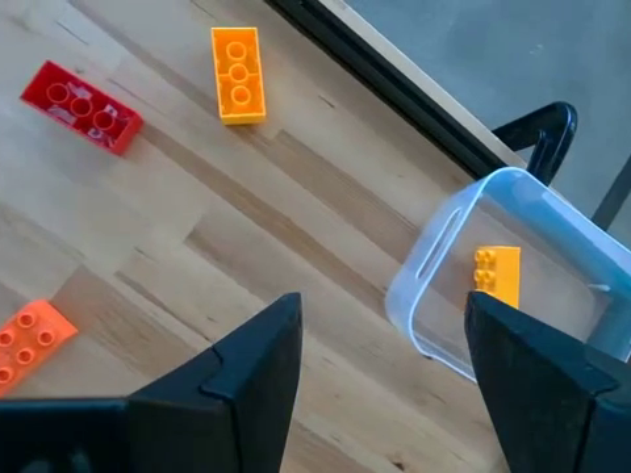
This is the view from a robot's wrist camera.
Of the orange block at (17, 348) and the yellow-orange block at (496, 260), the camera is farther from the yellow-orange block.
